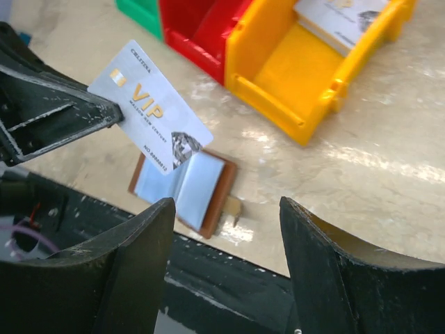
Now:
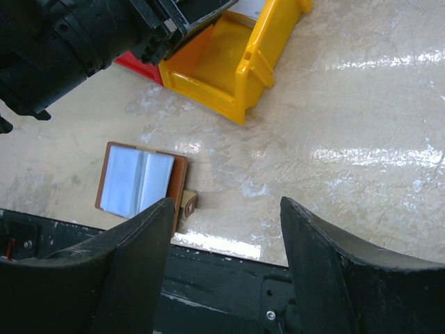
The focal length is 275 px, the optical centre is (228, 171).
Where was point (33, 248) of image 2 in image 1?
[58, 216]
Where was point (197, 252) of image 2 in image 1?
[230, 257]
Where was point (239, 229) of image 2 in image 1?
[277, 245]
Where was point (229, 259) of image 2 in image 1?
[263, 270]
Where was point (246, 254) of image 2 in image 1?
[281, 269]
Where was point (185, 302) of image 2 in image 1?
[210, 301]
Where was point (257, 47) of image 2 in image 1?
[346, 79]
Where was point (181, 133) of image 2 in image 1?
[231, 136]
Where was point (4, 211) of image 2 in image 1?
[29, 173]
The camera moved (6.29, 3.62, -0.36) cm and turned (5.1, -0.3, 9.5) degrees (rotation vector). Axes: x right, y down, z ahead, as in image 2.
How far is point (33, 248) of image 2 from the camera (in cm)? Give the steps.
Match in image 1: (58, 216)
Lens distortion: small
With the camera's turn undone = (58, 216) rotated by (-5.1, 0.3, -9.5) degrees = (68, 269)
Disparity in x = 68 - 33 = 35 px
Pixels from centre = 68 - 228 = -160 px
Depth = (focal length * move right - pixels from centre * move ahead) / disparity = (275 * 6.29 - (-160) * (-0.36)) / 35 = (1729.75 - 57.6) / 35 = 1672.15 / 35 = 47.8 cm
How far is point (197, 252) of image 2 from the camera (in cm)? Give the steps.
Match in image 1: (230, 257)
Lens distortion: small
With the camera's turn undone = (230, 257) rotated by (-5.1, 0.3, -9.5) degrees = (248, 283)
Disparity in x = 248 - 197 = 51 px
Pixels from centre = 248 - 228 = 20 px
Depth = (focal length * move right - pixels from centre * move ahead) / disparity = (275 * 6.29 - 20 * (-0.36)) / 51 = (1729.75 - (-7.2)) / 51 = 1736.95 / 51 = 34.1 cm
